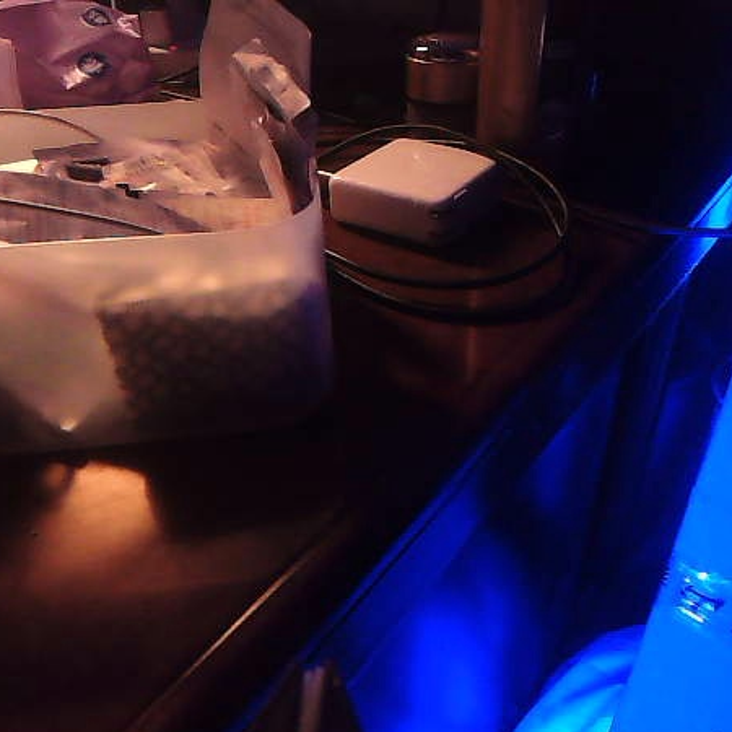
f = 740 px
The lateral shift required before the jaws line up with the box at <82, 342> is 4 inches left.
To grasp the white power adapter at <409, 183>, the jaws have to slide right.
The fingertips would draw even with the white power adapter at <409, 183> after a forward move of 14 inches.
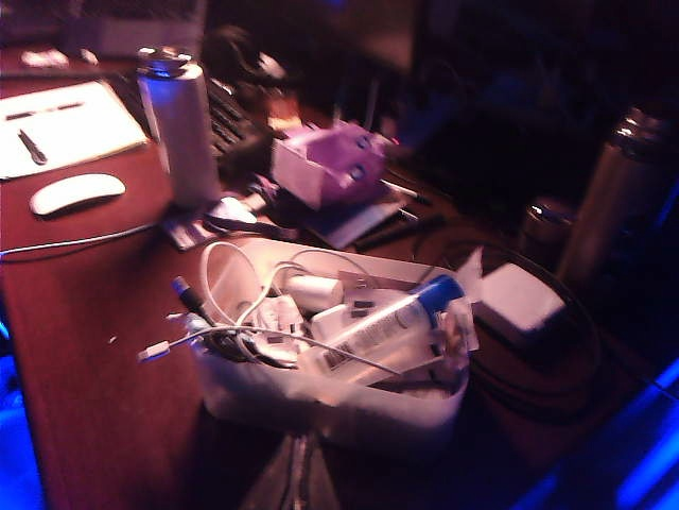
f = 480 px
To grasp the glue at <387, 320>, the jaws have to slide right.
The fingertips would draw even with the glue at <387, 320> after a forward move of 10 inches.
